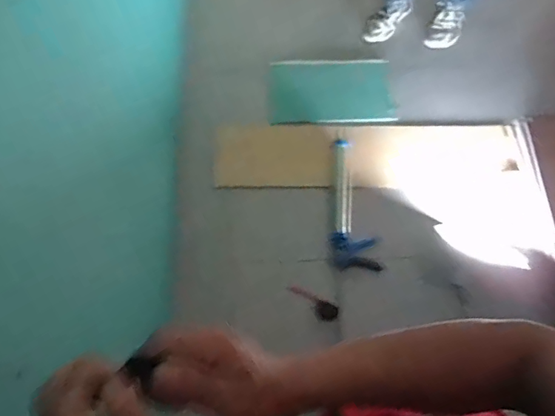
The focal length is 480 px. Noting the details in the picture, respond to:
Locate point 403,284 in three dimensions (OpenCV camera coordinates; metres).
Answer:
(0.415, 0.251, 1.588)

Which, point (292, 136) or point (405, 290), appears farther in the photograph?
point (292, 136)

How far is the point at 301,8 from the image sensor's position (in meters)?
2.192

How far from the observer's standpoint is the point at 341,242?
64.54 inches

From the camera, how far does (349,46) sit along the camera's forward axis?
7.286 feet

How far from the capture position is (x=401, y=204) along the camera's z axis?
60.80 inches

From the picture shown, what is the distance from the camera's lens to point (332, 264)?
65.13 inches

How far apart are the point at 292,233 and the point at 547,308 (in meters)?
0.793

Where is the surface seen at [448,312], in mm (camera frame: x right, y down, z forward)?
(541, 330, 1532)

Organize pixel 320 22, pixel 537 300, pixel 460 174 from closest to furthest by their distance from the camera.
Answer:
pixel 537 300
pixel 460 174
pixel 320 22

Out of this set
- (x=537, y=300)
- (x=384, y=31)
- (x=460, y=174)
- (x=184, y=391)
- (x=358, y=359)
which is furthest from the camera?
(x=384, y=31)

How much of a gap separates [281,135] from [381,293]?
0.659 m

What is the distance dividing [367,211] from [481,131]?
0.549m

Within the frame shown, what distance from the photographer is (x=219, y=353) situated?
0.338 m

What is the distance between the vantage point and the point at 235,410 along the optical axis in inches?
13.14

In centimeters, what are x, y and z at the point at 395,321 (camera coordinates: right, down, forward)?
(39.4, 38.0, 160.8)

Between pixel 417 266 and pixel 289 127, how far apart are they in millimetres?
659

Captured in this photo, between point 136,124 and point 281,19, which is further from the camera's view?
point 281,19

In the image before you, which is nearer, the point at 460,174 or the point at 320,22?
the point at 460,174

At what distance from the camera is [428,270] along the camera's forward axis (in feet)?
5.048

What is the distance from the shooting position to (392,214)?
5.090ft

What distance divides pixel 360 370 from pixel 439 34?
1.894 meters

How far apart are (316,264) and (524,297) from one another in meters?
0.635
